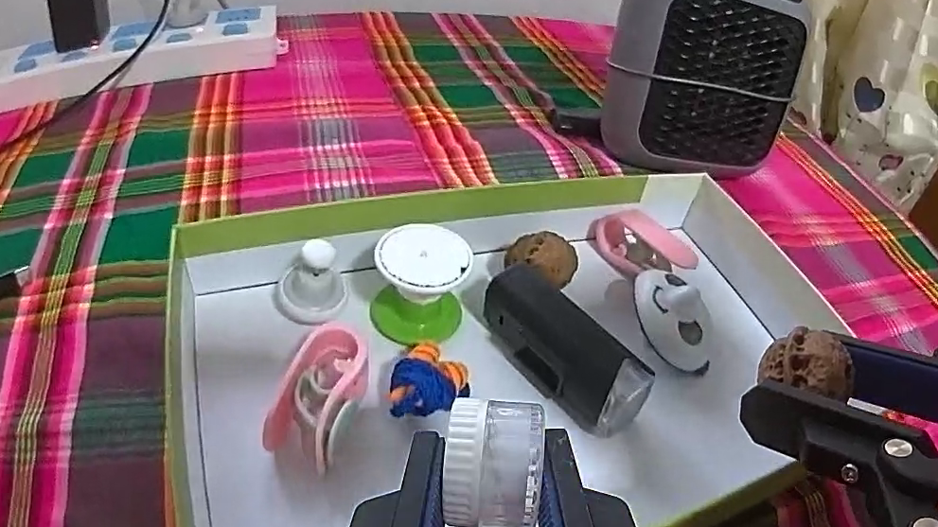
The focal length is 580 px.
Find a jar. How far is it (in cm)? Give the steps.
Location: (494, 462)
Opposite edges: (443, 462), (540, 470)
Size in pixels = √((540 − 443)² + (470 − 462)²) = 97 px
True size ≈ 1.9 cm
Distance = focal length × true size / size in pixels = 580 × 1.9 / 97 = 11.4 cm
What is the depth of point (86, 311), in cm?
19.3
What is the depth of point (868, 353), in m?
0.14
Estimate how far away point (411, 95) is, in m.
0.35
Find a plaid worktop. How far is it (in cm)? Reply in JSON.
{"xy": [16, 244], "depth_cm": 21.0}
